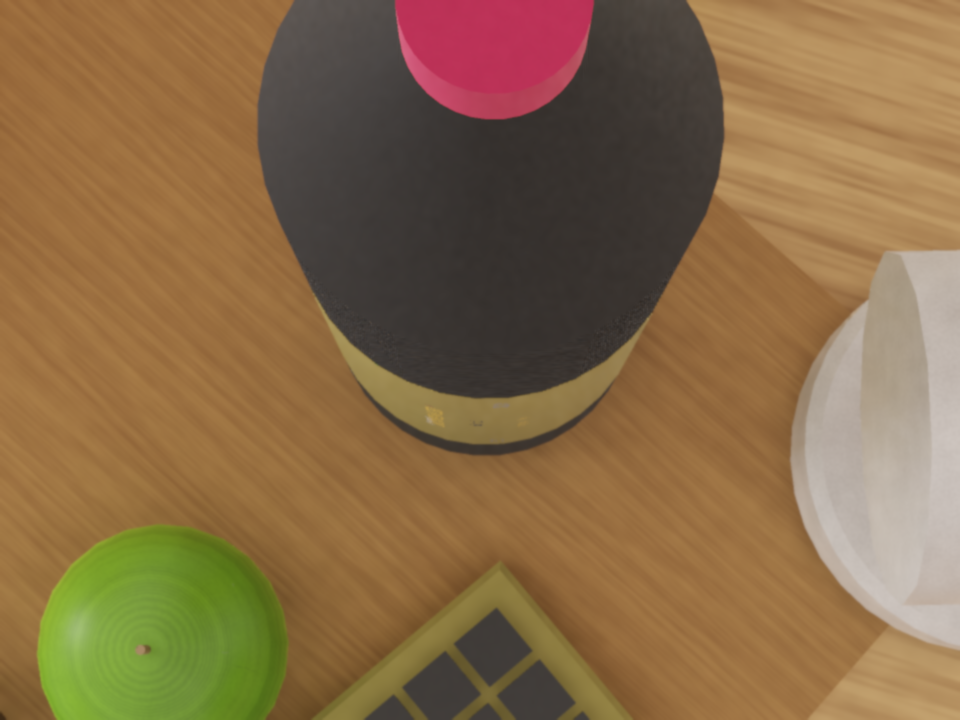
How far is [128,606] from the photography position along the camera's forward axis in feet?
1.822

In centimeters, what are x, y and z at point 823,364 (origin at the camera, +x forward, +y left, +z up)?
(59.4, -9.7, -0.1)

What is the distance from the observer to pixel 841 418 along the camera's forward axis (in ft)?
1.931

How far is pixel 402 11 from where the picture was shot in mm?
319

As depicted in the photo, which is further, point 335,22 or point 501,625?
point 501,625

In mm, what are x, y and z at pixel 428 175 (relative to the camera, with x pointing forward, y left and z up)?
(354, 9, 31)

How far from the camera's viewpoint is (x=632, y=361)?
0.626 metres

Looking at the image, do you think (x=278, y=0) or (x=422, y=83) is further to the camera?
(x=278, y=0)

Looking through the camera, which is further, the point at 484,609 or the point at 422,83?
the point at 484,609

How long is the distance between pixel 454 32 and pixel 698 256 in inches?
12.58

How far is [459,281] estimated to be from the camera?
1.229ft

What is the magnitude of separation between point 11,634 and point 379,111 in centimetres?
31.3

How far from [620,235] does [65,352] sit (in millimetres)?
291

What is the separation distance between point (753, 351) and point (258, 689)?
17.8cm

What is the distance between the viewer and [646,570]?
0.618m

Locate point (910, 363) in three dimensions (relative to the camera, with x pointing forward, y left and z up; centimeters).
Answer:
(49.5, -10.1, -0.1)

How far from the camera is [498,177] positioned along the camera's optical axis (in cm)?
35.1

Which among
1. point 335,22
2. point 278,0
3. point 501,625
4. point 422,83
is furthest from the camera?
point 278,0

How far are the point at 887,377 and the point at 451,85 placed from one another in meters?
0.234

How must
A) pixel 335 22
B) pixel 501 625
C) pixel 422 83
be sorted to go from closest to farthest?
pixel 422 83
pixel 335 22
pixel 501 625

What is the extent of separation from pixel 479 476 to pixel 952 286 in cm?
17.9

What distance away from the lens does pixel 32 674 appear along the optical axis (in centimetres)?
61.4

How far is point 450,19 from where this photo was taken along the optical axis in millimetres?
319
